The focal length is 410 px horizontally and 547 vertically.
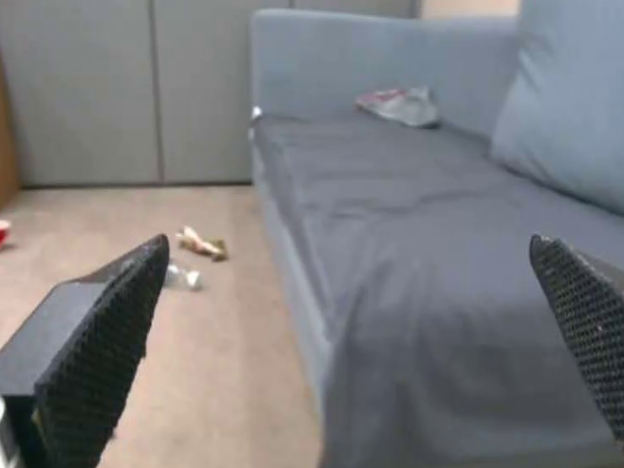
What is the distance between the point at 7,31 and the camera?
155.2 cm

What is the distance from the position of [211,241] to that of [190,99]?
0.711 meters

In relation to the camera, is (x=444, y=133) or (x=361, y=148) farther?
(x=444, y=133)

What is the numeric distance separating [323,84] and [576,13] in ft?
3.292

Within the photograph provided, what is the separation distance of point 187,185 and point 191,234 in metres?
0.632

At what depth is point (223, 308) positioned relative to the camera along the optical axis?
100.2 centimetres

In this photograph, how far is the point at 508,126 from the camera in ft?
3.251

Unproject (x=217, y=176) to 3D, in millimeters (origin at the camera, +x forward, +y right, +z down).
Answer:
(1893, -435, -196)

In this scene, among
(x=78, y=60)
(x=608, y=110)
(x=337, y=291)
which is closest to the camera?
(x=337, y=291)

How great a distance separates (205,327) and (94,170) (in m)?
1.150

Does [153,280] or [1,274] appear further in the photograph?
[1,274]

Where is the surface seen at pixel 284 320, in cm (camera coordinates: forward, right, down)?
(96.4, -6.5, 15.1)

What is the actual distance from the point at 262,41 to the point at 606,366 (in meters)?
1.669

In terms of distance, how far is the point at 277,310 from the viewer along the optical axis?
99.4cm

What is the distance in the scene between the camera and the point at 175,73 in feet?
5.682

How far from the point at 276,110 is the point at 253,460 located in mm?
1247

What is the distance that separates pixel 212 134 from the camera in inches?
72.31

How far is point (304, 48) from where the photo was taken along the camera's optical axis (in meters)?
1.663

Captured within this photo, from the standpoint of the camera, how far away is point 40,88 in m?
1.633

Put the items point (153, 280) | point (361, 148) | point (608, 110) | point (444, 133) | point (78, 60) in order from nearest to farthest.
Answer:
point (153, 280) < point (608, 110) < point (361, 148) < point (444, 133) < point (78, 60)

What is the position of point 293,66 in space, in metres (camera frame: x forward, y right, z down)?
(1.666, -0.077, -0.506)

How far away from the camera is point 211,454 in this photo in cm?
62.5

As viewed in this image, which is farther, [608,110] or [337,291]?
[608,110]
